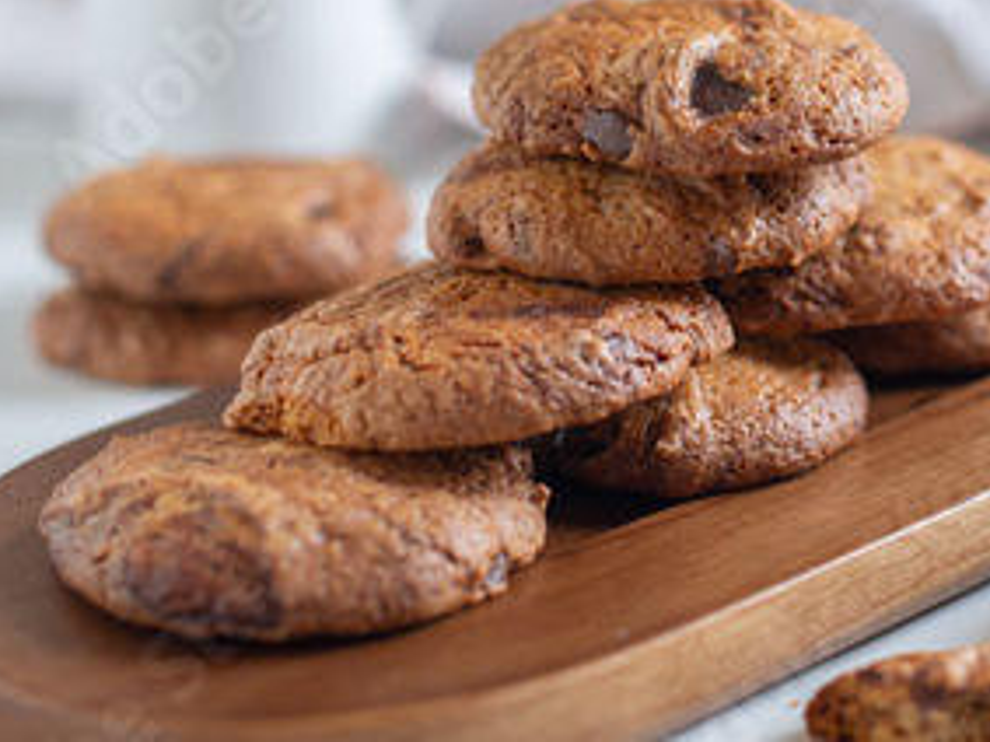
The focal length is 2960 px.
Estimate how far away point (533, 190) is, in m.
0.53
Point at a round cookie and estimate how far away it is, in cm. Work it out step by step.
Pixel: (470, 358)
Endpoints: (239, 386), (729, 330)
Apparent size = √((729 − 239)² + (386 − 330)²) = 493 px
True size ≈ 8.5 cm
Depth = focal length × true size ÷ apparent size = 2960 × 8.5 ÷ 493 = 51.0 cm
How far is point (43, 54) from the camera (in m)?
0.82
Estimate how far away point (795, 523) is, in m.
0.52
